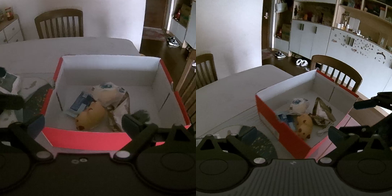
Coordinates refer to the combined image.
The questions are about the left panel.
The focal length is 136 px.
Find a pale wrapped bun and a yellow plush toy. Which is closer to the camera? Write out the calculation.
Pale wrapped bun: pixel (108, 92), depth: about 32.3 cm
Yellow plush toy: pixel (91, 119), depth: about 28.5 cm
Compare the depths: 28.5 < 32.3
Closer: yellow plush toy
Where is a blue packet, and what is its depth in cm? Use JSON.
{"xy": [80, 102], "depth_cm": 34.9}
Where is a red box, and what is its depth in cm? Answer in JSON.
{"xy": [86, 139], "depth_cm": 21.8}
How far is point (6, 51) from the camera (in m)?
0.652
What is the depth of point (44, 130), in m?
0.218
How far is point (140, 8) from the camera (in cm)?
103.7
